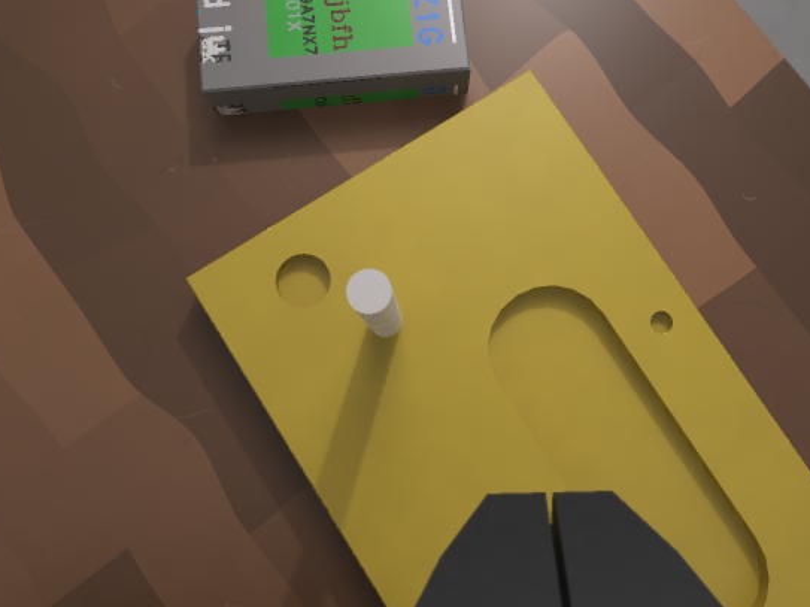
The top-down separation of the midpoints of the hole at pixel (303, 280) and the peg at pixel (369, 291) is 2.9 centimeters.
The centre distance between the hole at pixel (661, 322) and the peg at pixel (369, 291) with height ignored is 8.6 centimeters.
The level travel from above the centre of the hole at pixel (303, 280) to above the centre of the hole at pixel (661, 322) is 11.2 centimeters.
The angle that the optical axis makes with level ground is 83 deg.
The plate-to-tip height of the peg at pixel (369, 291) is 6.9 centimeters.
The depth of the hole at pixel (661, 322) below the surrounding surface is 0.4 centimeters.
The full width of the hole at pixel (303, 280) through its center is 1.7 centimeters.
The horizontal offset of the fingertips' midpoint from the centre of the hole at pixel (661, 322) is 6.9 centimeters.
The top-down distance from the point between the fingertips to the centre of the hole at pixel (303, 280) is 7.5 centimeters.
